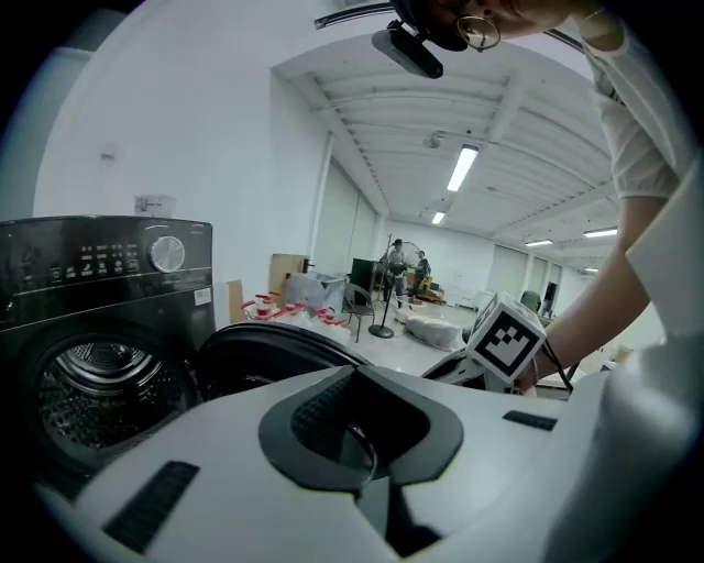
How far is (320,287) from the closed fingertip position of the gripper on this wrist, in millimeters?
1540

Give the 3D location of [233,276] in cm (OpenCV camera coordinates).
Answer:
(-97.2, -5.6, 119.8)

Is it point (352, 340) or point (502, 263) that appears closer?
point (352, 340)

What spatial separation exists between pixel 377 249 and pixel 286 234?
441.4 centimetres

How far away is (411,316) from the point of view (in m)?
2.848

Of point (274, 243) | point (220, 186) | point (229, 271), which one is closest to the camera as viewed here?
point (220, 186)

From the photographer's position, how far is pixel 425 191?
11.481ft

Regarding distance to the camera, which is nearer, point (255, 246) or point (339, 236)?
point (255, 246)

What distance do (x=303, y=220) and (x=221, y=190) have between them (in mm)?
1028

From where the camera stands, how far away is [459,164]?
169.1 centimetres

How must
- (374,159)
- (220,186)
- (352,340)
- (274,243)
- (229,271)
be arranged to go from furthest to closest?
(374,159), (352,340), (274,243), (229,271), (220,186)

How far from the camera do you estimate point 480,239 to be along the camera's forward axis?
177.81 inches

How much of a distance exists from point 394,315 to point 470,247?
11.967 ft

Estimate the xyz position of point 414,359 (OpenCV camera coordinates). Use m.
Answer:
(0.838, 1.012, 2.010)

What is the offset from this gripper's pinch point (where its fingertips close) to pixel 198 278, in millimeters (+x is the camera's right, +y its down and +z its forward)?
(-328, -63, 163)

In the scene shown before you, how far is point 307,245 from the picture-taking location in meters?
2.075

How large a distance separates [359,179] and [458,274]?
4144mm

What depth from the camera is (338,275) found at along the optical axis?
3627mm

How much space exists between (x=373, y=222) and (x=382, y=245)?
0.886 metres

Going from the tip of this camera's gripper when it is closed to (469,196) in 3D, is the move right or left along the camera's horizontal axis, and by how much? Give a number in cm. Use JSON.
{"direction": "right", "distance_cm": 257.9}

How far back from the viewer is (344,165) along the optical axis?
262.6 centimetres

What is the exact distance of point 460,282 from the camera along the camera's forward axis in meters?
4.782

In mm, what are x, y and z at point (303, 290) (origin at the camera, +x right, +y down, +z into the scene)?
(-509, 80, 1698)

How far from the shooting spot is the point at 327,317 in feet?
3.476

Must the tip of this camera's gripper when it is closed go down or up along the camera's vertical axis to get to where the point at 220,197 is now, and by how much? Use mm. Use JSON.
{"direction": "up", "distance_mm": 672}

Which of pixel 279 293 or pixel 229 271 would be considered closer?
pixel 229 271

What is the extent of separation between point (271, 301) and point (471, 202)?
4.476 metres
